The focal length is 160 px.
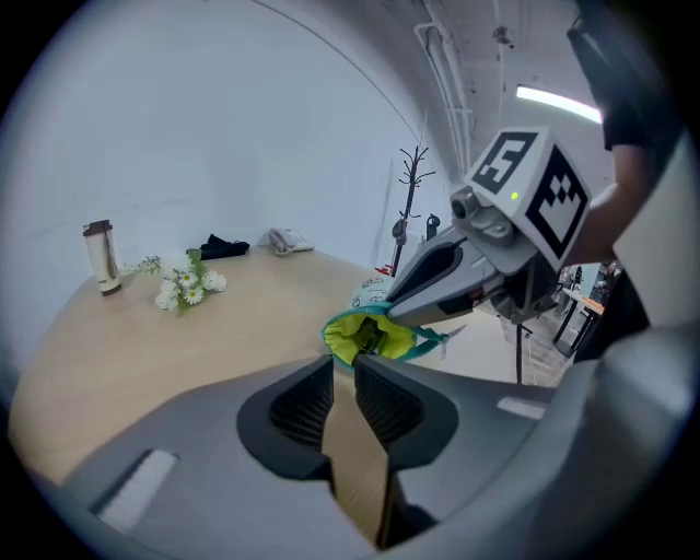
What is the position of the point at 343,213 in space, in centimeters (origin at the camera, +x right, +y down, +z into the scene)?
(-2.5, -49.6, 120.9)

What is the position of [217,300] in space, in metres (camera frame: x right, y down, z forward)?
(-0.281, 0.047, 0.301)

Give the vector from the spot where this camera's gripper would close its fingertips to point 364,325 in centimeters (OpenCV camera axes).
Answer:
(1.2, 0.1, 7.7)

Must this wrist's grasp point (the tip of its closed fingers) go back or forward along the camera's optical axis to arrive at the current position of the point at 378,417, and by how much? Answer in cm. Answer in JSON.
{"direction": "back", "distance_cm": 3.0}

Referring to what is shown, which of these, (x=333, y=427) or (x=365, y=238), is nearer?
(x=333, y=427)

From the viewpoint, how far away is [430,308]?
12.1 cm

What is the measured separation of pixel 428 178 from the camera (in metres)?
2.254

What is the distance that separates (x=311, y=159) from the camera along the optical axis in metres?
0.835

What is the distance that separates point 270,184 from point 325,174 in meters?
0.392

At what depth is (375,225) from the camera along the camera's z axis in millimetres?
1604

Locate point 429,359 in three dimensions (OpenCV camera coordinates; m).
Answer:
(0.133, 0.131, 0.236)

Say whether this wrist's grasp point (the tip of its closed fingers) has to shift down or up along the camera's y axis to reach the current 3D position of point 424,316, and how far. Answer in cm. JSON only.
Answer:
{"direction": "up", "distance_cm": 2.1}

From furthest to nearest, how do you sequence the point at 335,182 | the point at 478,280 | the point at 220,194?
the point at 335,182
the point at 220,194
the point at 478,280

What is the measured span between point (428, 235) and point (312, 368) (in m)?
2.426

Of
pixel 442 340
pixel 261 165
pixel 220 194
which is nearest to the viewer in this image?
pixel 442 340

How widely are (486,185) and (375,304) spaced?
138 mm

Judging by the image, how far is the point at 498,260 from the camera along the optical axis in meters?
0.088

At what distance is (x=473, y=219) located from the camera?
0.110 m

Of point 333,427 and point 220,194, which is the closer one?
point 333,427

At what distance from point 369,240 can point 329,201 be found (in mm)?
643

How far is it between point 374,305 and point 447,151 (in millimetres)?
4501

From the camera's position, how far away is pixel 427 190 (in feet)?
7.584

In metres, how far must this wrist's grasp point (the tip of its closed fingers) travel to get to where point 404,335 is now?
0.078

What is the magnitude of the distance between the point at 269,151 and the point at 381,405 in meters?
0.978

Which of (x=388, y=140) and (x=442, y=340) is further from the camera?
(x=388, y=140)

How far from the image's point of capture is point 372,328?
18.7 centimetres

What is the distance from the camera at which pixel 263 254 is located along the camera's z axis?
0.649 metres
